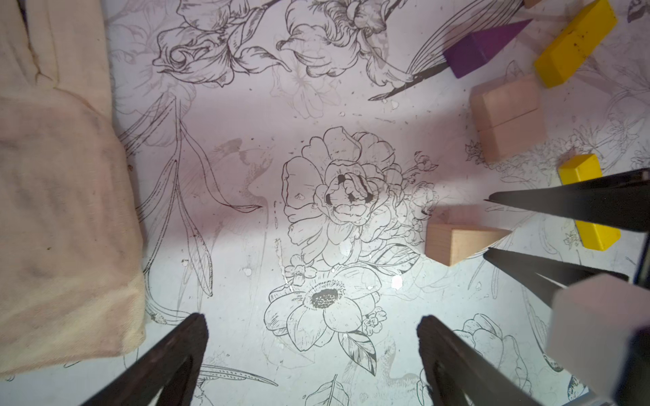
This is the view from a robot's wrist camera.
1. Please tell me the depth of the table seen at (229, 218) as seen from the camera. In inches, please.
6.7 inches
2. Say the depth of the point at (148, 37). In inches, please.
6.1 inches
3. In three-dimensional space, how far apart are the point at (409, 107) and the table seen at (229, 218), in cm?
17.2 centimeters
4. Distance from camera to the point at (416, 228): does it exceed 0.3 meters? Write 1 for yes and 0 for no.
0
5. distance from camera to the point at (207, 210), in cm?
16.6 centimeters
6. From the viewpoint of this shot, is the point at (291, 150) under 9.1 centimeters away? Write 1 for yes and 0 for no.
0
